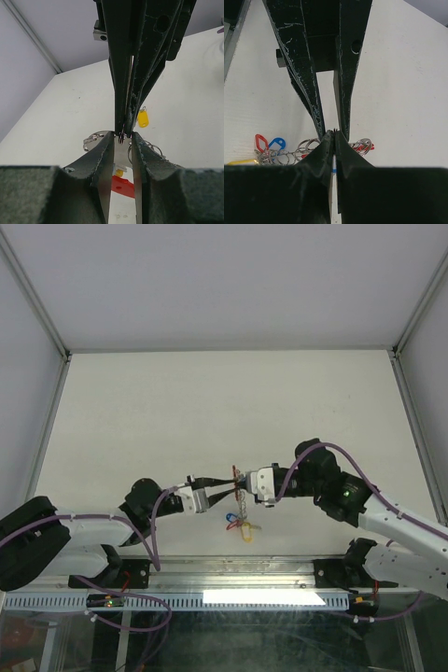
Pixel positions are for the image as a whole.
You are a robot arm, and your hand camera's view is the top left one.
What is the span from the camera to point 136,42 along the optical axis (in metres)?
0.11

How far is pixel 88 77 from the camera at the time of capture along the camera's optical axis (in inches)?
26.99

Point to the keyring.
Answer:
[121, 136]

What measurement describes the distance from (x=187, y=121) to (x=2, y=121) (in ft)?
2.05

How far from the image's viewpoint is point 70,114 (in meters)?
0.55

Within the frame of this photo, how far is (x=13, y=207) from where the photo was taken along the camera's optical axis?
0.101 ft

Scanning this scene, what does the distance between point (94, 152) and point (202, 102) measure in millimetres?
322

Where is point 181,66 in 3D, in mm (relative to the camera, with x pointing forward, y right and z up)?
(475, 184, 121)

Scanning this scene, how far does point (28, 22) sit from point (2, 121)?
426 millimetres

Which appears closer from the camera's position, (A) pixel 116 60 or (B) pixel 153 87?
(A) pixel 116 60

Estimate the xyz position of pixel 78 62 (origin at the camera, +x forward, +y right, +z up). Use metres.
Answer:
(0.858, -0.153, 0.227)

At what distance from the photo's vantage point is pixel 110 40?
0.11m

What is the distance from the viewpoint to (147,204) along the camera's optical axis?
0.203ft

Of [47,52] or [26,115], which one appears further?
[47,52]

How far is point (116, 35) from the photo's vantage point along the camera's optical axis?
4.37 inches

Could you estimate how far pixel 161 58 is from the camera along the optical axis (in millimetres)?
155

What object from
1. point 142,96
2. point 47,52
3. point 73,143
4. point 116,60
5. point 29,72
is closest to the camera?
point 116,60

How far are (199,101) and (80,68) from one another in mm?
558
